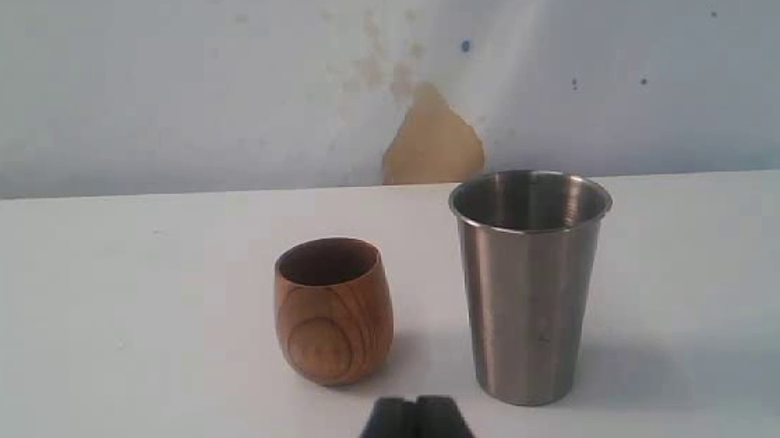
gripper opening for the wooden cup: 67 millimetres
